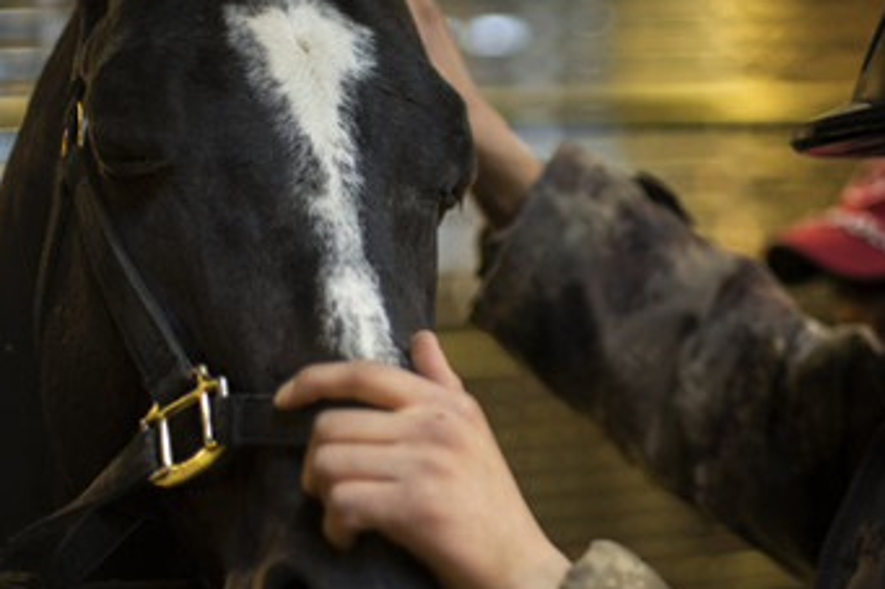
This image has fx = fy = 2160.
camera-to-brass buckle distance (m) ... 1.13
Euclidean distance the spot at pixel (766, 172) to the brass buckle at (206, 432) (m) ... 1.84
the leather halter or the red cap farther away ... red cap
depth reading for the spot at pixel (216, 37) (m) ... 1.17
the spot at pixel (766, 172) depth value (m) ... 2.90
